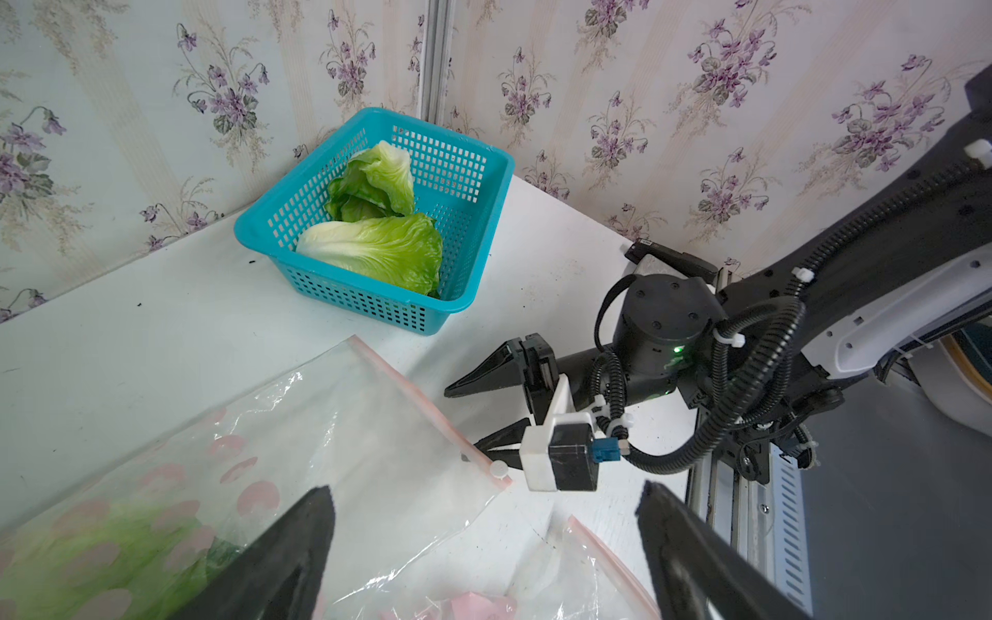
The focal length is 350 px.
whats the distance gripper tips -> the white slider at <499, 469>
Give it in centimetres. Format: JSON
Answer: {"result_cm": 24.2}
